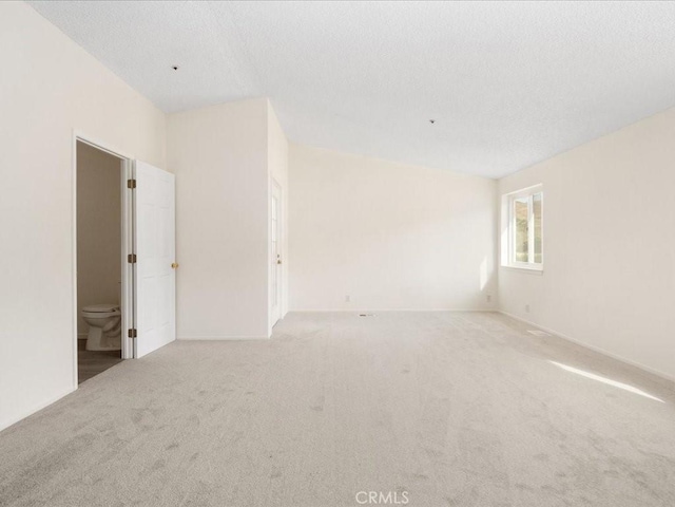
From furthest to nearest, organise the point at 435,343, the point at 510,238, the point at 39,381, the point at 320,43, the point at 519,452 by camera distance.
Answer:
1. the point at 510,238
2. the point at 435,343
3. the point at 320,43
4. the point at 39,381
5. the point at 519,452

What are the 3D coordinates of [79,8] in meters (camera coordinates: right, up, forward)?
(-1.78, 1.69, 2.74)

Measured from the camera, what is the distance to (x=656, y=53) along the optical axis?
103 inches

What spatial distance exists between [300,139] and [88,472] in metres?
5.72

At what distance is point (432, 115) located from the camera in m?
4.55

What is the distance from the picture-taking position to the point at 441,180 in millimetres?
7203

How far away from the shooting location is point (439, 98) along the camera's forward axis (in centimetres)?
402

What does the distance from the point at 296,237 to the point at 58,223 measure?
4.38m

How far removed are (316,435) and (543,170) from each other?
4.92 m

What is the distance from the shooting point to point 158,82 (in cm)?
404

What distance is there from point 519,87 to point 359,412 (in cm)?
300

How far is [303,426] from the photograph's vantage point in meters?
2.46

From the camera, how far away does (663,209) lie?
3.49 m

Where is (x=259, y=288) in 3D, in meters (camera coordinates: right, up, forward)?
(-0.94, -0.43, 4.82)

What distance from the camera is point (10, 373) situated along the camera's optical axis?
2480 mm

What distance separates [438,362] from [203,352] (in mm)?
2441

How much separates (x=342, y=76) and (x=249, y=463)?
3.38m

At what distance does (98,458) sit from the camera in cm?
207

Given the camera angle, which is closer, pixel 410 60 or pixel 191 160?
pixel 410 60

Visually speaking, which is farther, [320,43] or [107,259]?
[107,259]

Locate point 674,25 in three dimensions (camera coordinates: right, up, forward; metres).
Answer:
(1.97, 1.33, 2.31)

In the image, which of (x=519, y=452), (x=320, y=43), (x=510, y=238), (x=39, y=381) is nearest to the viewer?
(x=519, y=452)

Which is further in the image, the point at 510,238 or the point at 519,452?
the point at 510,238
